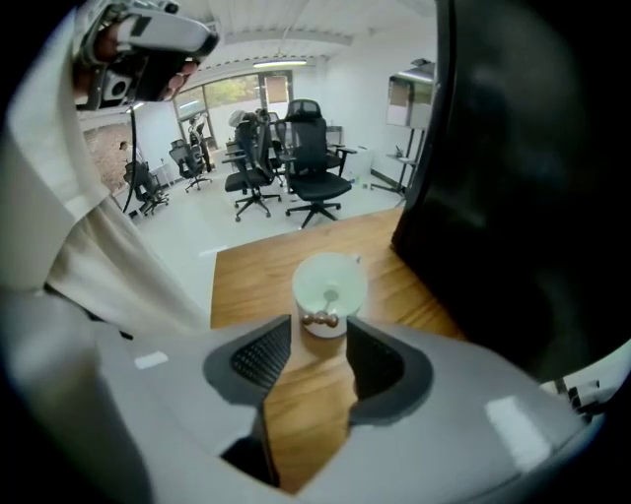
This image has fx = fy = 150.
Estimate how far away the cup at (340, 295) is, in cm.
15.2
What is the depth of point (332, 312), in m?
0.131
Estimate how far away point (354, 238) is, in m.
0.339
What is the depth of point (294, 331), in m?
0.201
